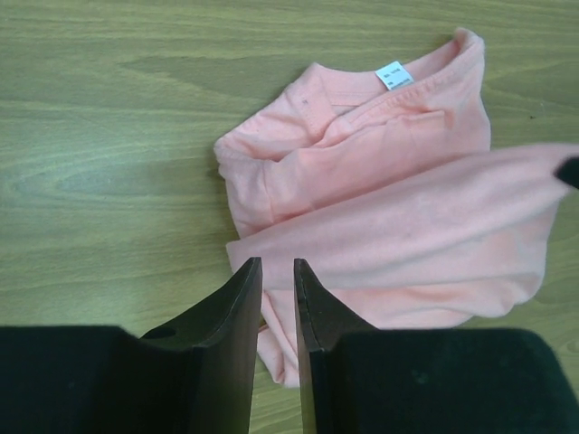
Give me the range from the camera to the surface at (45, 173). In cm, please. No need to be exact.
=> Roughly 22 cm from the viewpoint.
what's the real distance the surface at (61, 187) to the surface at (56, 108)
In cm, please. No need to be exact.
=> About 5 cm, straight-line.
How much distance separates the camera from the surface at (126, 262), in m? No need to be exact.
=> About 0.24 m.
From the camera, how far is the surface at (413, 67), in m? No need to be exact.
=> It's 0.29 m away.
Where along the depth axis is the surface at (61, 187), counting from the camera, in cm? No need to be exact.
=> Roughly 23 cm from the viewpoint.
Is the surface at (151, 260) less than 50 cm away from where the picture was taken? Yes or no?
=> Yes
